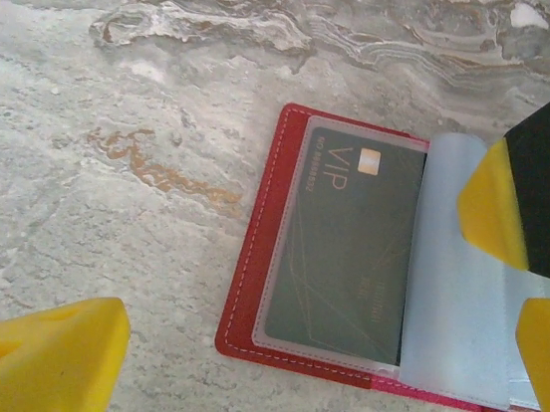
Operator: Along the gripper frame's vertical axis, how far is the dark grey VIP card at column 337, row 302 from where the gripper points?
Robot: Move the gripper 1.4 inches down.
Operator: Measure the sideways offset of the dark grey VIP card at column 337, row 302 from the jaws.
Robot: 0.2 inches right, approximately.
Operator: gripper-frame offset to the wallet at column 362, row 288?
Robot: Go 0.6 inches right, 1.3 inches down and 1.9 inches forward.
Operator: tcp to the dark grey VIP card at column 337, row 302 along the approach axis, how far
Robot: About 1.7 inches.
